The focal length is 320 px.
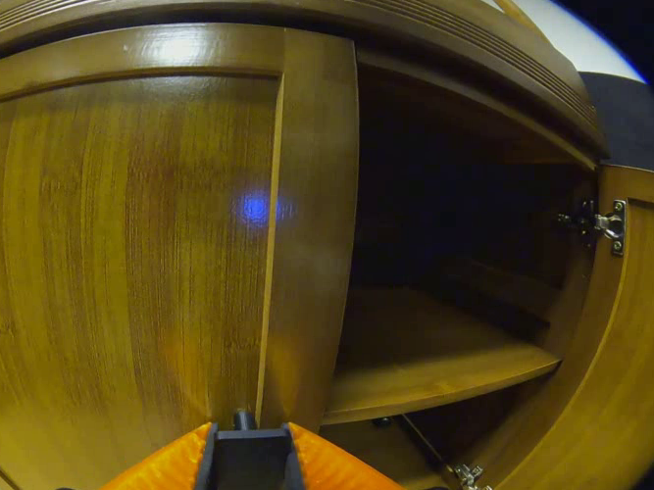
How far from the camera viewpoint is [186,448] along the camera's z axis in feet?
0.27

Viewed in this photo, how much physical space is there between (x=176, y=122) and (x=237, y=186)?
3.6 cm

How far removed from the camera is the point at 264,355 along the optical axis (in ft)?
0.37

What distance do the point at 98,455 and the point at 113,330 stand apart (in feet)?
0.33

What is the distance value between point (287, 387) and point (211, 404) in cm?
3.7

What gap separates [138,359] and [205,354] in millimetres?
29

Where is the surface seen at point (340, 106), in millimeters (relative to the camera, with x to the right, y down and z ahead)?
(8, -60, 110)

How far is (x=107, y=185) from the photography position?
0.09 m

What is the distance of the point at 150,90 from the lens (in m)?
0.09

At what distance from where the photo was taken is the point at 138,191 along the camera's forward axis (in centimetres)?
9.5

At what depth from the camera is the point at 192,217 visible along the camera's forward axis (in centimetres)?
10.3

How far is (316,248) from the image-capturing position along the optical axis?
0.11 meters

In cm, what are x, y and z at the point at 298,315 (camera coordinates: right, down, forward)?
(-1.0, 3.0, 11.4)

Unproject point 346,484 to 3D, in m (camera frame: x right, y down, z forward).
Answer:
(0.012, 0.081, 0.070)

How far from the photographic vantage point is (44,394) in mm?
88

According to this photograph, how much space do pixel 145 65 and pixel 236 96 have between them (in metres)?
0.04

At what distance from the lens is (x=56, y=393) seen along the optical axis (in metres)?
0.09

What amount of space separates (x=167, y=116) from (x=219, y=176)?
3.4 centimetres
